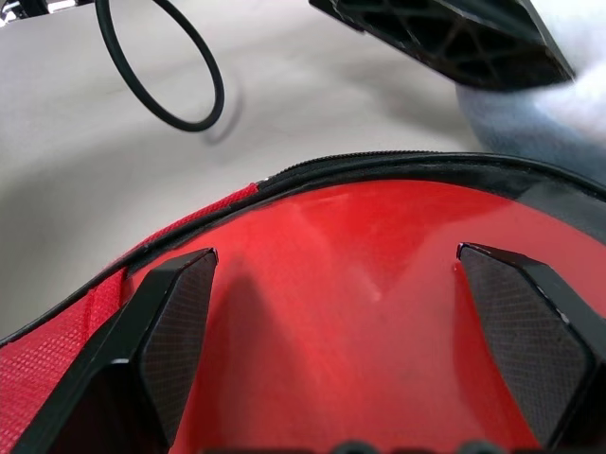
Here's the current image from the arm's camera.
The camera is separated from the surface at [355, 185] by 5.2 inches.
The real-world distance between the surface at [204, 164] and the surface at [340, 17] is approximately 3.9 inches.
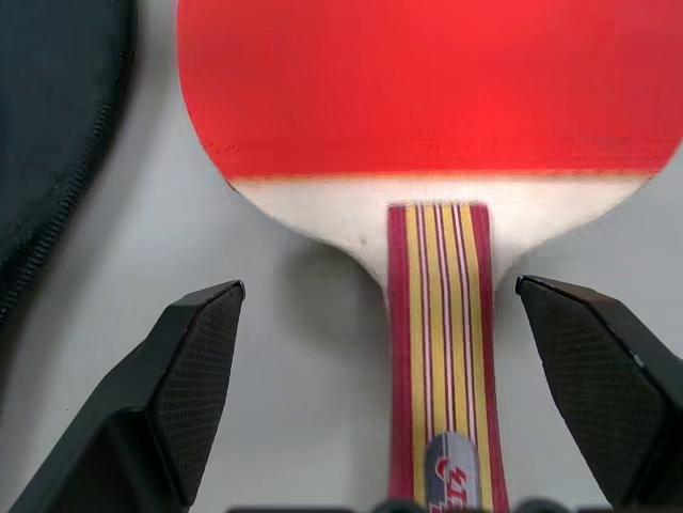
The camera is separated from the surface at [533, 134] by 4.3 inches.
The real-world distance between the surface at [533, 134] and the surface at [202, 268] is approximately 3.9 inches.
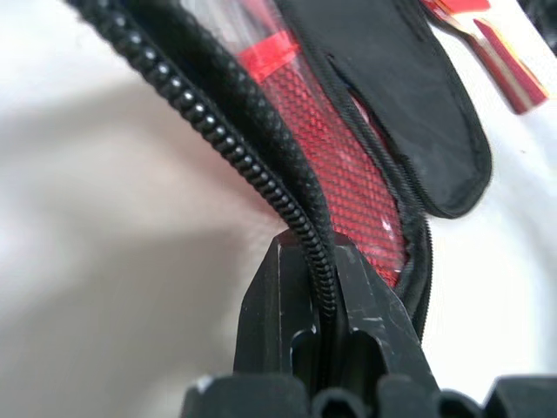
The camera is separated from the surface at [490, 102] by 12.9 inches.
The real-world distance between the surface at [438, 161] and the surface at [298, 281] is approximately 7.8 inches.
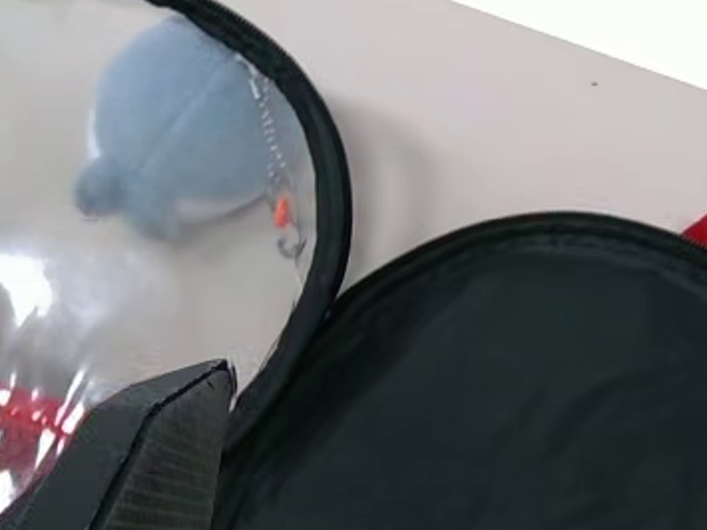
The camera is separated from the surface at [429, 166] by 13.4 inches.
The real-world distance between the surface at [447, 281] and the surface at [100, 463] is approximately 8.6 inches.
